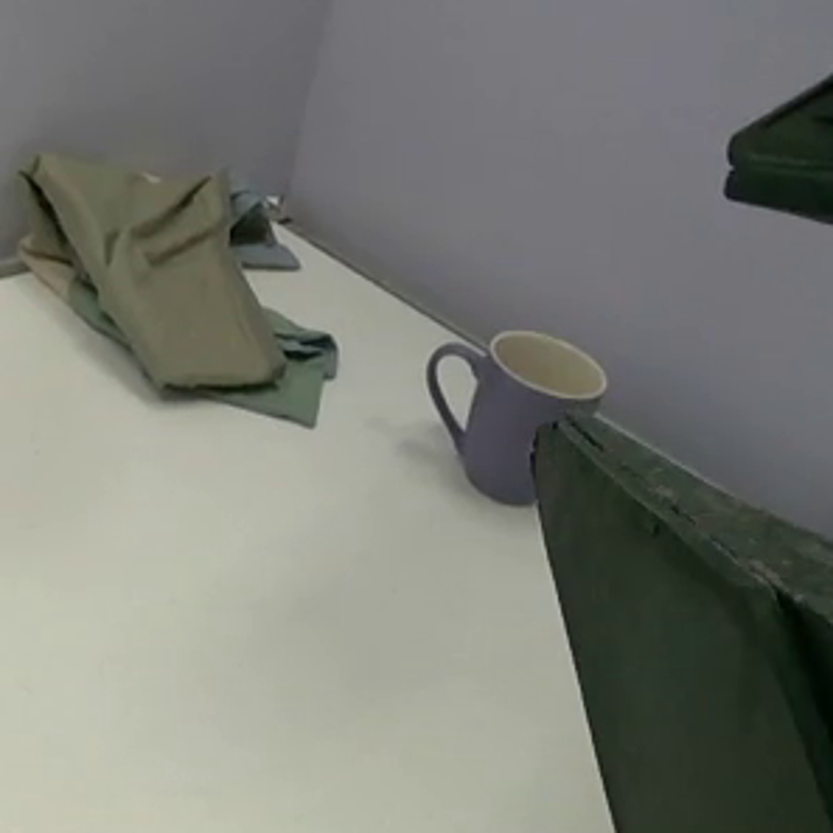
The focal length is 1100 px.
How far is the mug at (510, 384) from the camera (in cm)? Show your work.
True size ≈ 10.8 cm
Edges: (460, 459), (546, 334)
Size in the image = sqrt((546 - 460)^2 + (459 - 334)^2) = 152 px
Distance from the camera = focal length * true size / size in the image = 1100 * 10.8 / 152 = 78.2 cm
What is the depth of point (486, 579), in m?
0.693
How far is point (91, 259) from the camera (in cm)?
83.2
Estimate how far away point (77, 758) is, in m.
0.512
